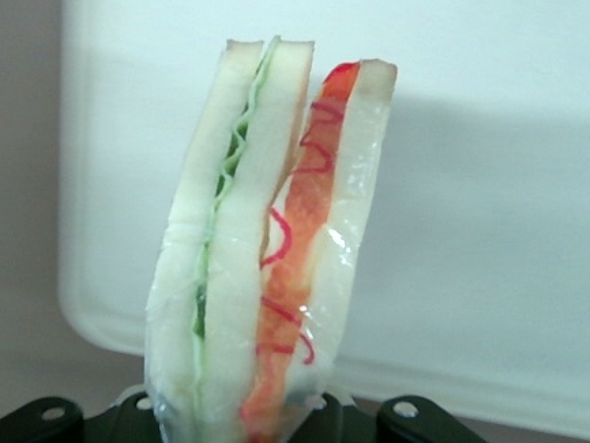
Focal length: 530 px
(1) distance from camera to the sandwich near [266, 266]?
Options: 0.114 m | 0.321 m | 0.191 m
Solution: 0.114 m
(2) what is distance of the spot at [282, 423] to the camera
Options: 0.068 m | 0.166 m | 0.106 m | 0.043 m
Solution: 0.106 m
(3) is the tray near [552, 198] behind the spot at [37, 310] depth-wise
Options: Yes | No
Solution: No
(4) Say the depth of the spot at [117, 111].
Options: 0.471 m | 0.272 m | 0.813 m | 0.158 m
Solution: 0.272 m
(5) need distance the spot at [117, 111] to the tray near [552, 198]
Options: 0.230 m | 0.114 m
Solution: 0.230 m
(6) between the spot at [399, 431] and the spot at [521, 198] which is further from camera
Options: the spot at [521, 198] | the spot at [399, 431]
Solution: the spot at [521, 198]
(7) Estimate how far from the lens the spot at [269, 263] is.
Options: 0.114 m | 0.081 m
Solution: 0.114 m
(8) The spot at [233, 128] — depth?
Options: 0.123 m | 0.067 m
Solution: 0.123 m
